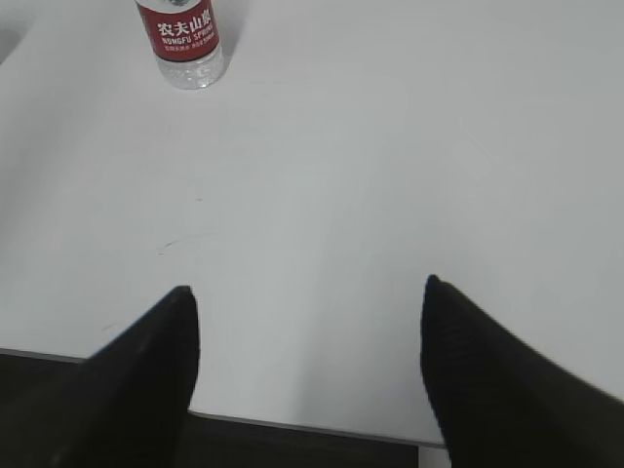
How do the spot at (376, 138) and the spot at (502, 401) compare, which is closer to the camera? The spot at (502, 401).
Please determine how far apart the spot at (177, 416) and the spot at (376, 138) are. Around 14.6 inches.
Is the spot at (585, 223) or the spot at (177, 416) the nearer one? The spot at (177, 416).
I'd like to know which is nearer the camera: the spot at (537, 102) or the spot at (160, 349). The spot at (160, 349).
